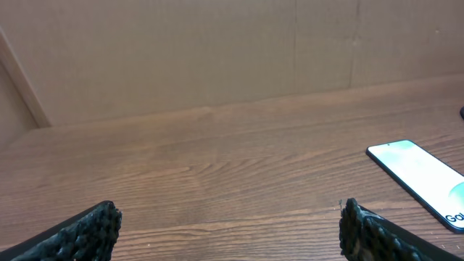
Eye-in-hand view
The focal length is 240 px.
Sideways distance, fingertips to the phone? 25.7 cm right.
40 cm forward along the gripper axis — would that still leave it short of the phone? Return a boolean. False
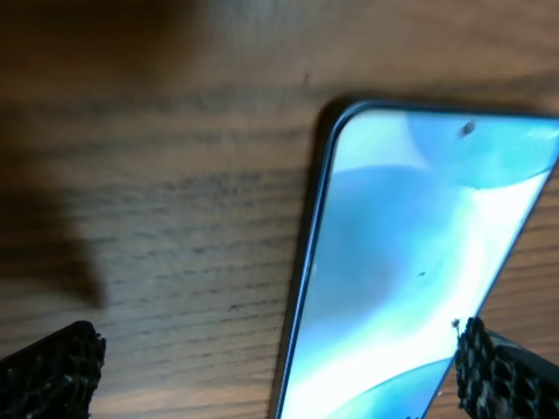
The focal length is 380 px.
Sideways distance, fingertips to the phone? 4.0 cm right.
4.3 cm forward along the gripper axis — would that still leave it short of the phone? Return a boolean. False
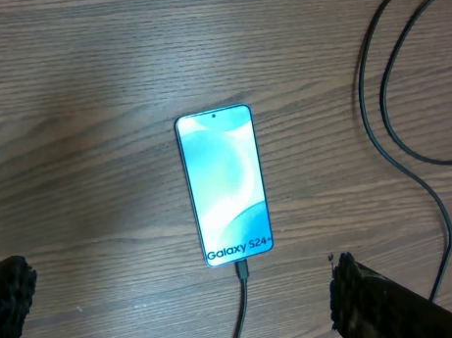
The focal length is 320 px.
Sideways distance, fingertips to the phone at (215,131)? 2.8 cm right.
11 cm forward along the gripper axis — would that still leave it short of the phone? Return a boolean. True
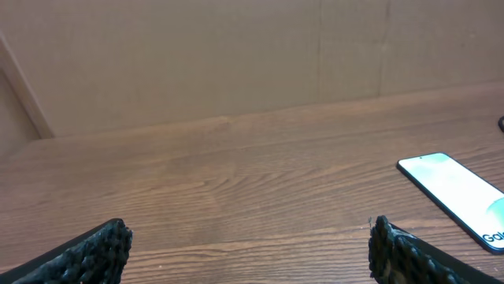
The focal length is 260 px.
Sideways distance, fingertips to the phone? 25.7 cm right.
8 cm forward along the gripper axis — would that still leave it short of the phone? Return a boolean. True
